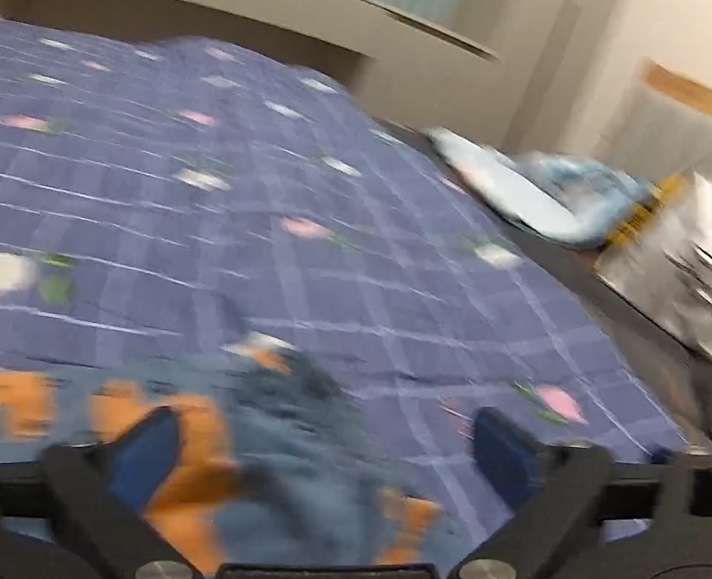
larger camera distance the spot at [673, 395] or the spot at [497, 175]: spot at [497, 175]
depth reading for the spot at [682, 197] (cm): 85.1
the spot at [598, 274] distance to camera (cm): 97.0
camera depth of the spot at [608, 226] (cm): 110.4
